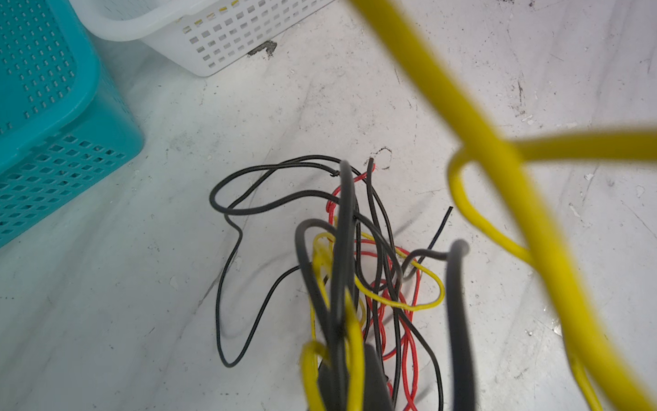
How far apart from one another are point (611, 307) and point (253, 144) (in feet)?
1.05

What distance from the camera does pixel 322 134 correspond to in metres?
0.29

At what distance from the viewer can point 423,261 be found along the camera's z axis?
0.815 feet

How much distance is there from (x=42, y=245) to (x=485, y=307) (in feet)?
1.25

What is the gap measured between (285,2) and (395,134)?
0.15 metres

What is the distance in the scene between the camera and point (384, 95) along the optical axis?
288 millimetres

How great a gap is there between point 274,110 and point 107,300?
0.21m

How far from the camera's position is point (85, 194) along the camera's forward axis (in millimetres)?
302

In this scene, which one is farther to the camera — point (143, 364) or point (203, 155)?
point (203, 155)

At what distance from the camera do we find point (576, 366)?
0.707ft

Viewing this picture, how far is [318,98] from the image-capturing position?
29.6cm

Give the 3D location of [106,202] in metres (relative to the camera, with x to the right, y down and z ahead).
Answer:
(-0.201, -0.004, 0.298)

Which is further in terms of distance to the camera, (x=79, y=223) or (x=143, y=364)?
(x=79, y=223)

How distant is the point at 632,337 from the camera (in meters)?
0.22

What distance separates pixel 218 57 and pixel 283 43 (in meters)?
0.07

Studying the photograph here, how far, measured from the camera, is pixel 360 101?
0.29 metres

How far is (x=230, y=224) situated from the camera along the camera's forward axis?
0.909 ft

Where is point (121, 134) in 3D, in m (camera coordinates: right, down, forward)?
(-0.170, -0.056, 0.266)

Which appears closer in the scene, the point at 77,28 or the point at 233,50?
the point at 77,28

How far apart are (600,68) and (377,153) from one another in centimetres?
22.7

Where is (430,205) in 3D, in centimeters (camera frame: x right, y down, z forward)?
(8.8, 0.0, 25.8)

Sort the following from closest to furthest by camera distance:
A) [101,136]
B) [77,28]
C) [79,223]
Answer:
[77,28], [101,136], [79,223]

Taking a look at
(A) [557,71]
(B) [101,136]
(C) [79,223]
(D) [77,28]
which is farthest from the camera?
(C) [79,223]
